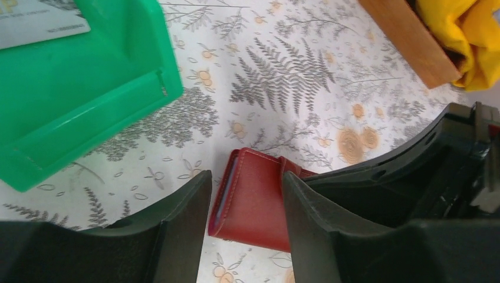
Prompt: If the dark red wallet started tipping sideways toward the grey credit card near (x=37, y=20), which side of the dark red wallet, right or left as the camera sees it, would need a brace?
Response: left

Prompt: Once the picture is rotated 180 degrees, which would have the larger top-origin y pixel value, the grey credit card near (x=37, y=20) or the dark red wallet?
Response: the grey credit card

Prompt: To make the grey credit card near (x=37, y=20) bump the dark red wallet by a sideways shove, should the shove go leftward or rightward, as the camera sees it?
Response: rightward

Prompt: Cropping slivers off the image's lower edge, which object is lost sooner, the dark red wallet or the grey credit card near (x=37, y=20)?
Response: the dark red wallet

